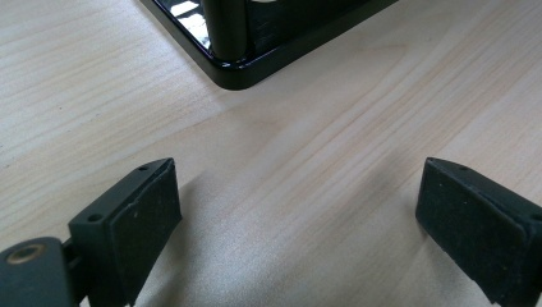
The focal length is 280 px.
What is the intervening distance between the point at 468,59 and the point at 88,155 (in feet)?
0.586

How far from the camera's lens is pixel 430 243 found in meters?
0.096

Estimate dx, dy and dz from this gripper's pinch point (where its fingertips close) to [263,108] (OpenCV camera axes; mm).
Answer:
(-13, -27, 8)

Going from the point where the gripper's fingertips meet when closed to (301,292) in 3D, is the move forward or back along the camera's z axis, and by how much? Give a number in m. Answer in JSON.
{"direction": "back", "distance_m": 0.025}

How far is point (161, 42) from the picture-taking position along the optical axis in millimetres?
139

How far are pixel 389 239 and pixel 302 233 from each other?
30mm

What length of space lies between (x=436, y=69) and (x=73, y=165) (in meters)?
0.165

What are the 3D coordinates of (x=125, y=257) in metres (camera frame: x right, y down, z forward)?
(-0.032, 0.023, 0.061)

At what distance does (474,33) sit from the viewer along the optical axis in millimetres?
145

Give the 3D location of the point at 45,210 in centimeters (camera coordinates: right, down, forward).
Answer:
(-8.2, 2.1, 10.0)

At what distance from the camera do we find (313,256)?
0.308 feet

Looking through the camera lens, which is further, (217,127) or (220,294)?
(217,127)

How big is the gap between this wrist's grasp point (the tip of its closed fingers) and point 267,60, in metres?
0.050

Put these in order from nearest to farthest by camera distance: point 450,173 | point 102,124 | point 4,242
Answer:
point 450,173, point 4,242, point 102,124

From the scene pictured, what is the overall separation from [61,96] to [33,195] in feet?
0.152

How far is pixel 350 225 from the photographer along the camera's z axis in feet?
0.323

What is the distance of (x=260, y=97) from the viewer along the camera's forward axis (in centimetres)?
12.4

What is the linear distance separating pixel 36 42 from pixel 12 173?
73 millimetres

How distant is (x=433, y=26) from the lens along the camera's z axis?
14.7 cm

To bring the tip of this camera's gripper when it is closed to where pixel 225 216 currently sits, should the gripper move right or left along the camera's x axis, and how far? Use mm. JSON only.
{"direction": "left", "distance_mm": 26}

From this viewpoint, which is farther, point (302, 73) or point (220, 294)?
point (302, 73)

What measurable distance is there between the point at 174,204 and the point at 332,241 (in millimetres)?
54

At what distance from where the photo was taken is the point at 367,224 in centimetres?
9.9

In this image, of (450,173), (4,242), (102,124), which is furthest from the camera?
(102,124)

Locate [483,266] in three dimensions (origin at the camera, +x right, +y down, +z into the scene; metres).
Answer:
(0.050, 0.027, 0.065)

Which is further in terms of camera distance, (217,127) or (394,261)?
(217,127)

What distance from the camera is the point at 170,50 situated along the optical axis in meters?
0.137
